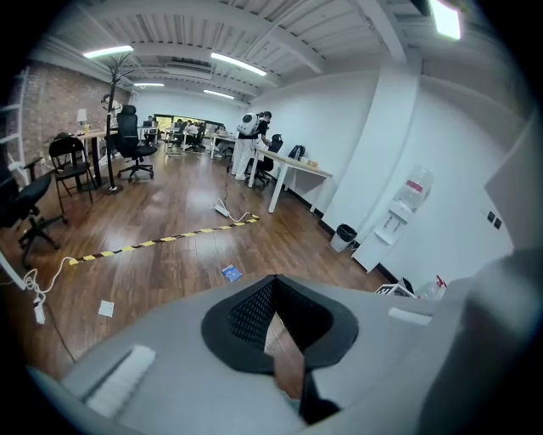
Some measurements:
Is the blue packet @ (231, 273) less than 0.4m away from where the picture was taken? Yes or no?
no
i need the depth for the point at (353, 127)
1.54m
What's the as-the-crow-flies distance from the point at (175, 192) to the blue packet @ (231, 273)?
1.39m
Please report the distance between the lens and the point at (365, 117).
1.35m
How long would a straight line from the point at (365, 117) to the point at (274, 121) be?
2.57m
Tell me how far it is between the point at (271, 110) and the point at (335, 115).
2.37m
How far away from the viewer does the point at (274, 121) sit?
3.20m
How far does the point at (335, 115) lie from the point of view of this shot?
1.74m
